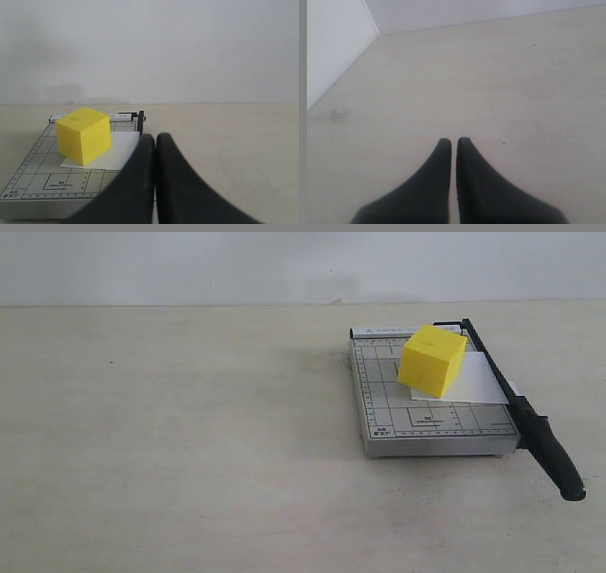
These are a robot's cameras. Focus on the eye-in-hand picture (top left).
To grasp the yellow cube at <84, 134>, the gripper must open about 84 mm.
